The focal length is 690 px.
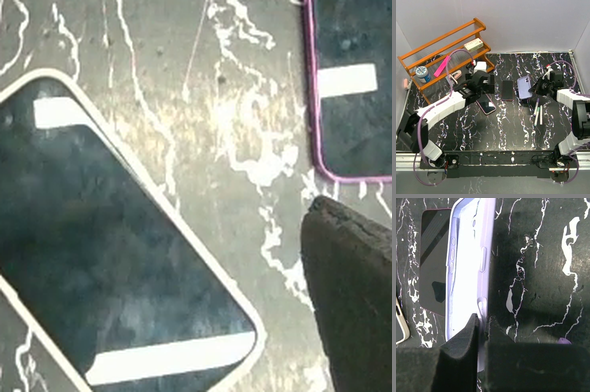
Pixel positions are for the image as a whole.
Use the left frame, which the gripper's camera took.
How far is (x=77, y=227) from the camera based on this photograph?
28.2cm

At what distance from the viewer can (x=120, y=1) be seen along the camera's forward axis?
0.297m

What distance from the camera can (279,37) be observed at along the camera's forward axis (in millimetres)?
311

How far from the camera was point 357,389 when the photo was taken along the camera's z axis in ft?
0.411

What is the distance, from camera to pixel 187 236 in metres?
0.288

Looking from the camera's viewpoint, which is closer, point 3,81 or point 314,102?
point 3,81

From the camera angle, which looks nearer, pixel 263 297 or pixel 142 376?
pixel 142 376

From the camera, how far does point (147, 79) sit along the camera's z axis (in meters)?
0.300

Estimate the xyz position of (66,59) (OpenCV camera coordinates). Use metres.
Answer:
(-0.057, -0.059, 0.293)

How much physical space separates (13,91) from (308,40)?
0.132 m

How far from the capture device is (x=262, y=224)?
0.309 metres

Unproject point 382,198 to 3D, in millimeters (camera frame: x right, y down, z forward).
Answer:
(82, 0, 320)

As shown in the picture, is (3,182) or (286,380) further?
(286,380)

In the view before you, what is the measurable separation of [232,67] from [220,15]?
0.024 m

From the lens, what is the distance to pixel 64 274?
0.281 meters

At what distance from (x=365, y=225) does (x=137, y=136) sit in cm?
18.3

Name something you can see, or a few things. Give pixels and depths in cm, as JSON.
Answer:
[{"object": "cream case", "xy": [91, 250], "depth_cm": 28.3}]

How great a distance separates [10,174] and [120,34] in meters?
0.078
